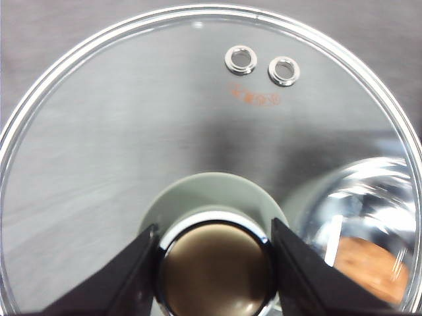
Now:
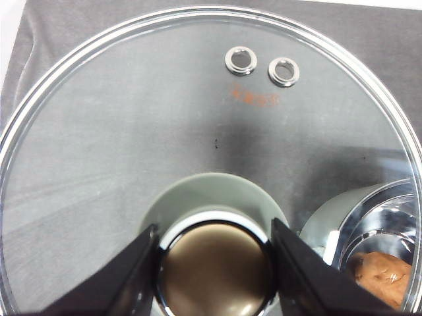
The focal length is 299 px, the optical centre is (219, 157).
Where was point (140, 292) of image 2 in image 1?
on the gripper
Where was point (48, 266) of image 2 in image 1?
[23, 284]
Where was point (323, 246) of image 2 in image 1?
hidden
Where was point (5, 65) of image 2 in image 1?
out of view
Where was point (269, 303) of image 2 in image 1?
on the gripper
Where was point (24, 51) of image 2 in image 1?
out of view
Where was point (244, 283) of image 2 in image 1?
on the gripper
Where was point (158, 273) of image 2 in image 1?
on the gripper
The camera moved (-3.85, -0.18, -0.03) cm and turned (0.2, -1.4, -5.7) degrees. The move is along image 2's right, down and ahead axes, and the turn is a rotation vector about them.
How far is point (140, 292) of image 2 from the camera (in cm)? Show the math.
In image 1: it moves with the camera, so can't triangulate
Depth ≈ 7.6 cm
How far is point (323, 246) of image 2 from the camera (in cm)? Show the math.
In image 1: hidden, so can't triangulate
Depth ≈ 31.3 cm
